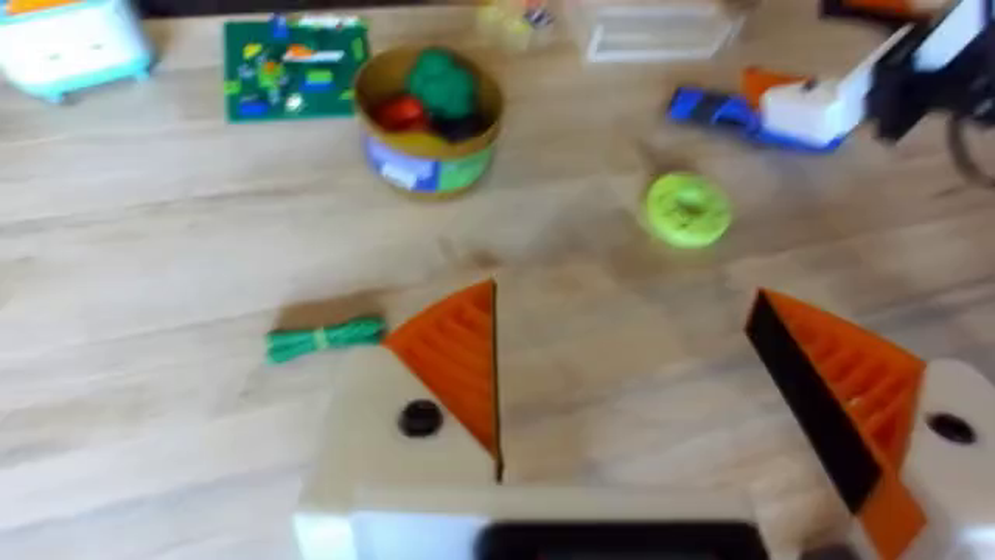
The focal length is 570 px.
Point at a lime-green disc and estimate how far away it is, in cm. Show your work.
Location: (686, 204)
Opposite edges: (644, 210), (729, 210)
Size in the image = 729 - 644 = 85 px
True size ≈ 9.4 cm
Distance = focal length × true size / size in the image = 570 × 9.4 / 85 = 63.0 cm
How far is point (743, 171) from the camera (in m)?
0.675
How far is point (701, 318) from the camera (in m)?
0.563
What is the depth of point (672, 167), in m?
0.665
